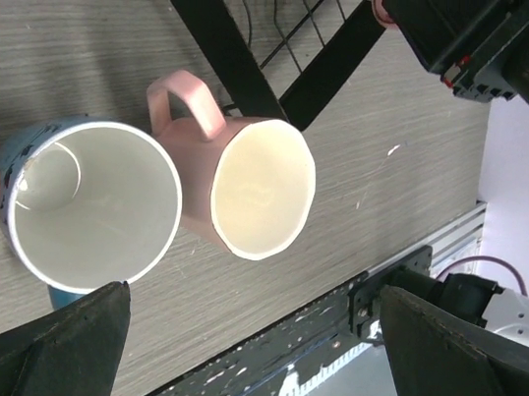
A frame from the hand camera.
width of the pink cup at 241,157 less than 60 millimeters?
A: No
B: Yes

A: No

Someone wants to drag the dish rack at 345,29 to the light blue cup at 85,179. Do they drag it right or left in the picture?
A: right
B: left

B: left

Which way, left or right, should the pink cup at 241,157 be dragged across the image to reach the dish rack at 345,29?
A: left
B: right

B: right

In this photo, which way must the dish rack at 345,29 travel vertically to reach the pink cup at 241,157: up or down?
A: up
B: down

B: down

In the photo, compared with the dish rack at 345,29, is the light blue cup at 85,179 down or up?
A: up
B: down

B: down

